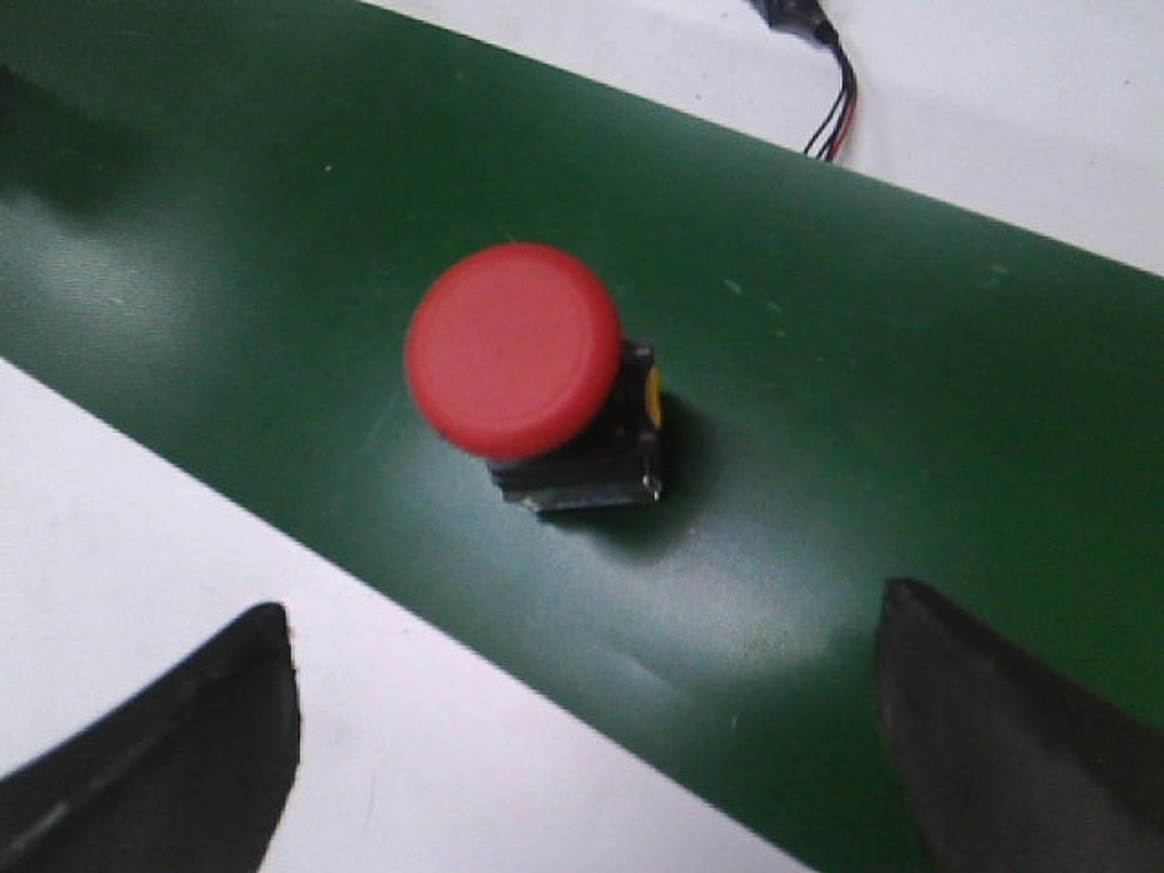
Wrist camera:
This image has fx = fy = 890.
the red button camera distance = 152 millimeters
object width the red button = 37 millimeters
